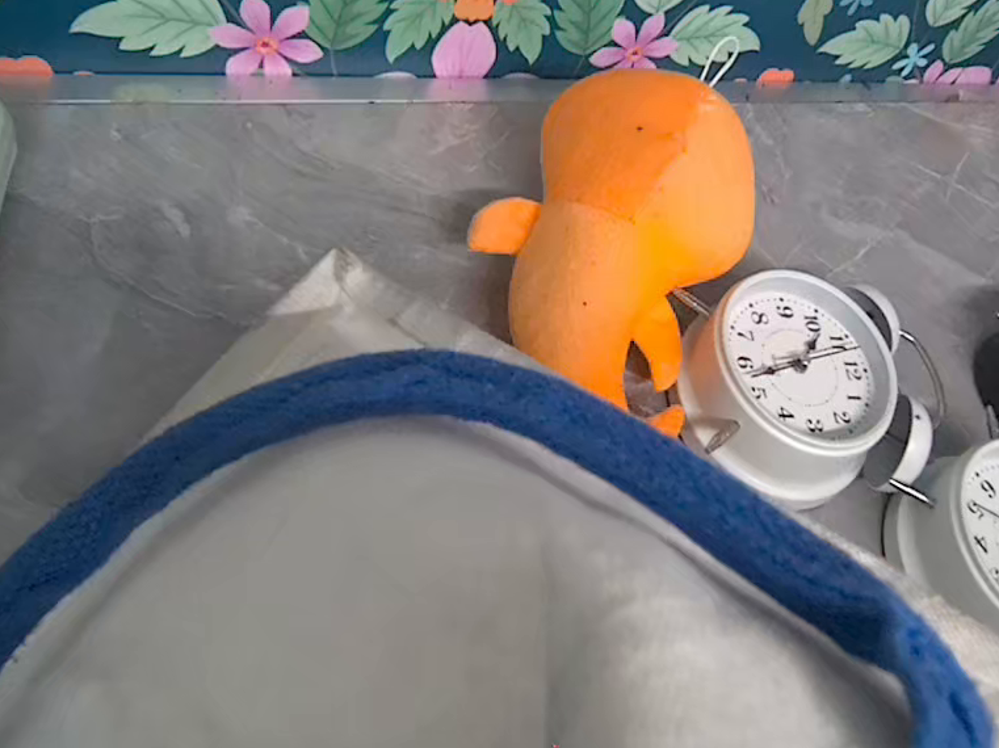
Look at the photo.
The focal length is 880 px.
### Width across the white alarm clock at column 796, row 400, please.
0.117 m

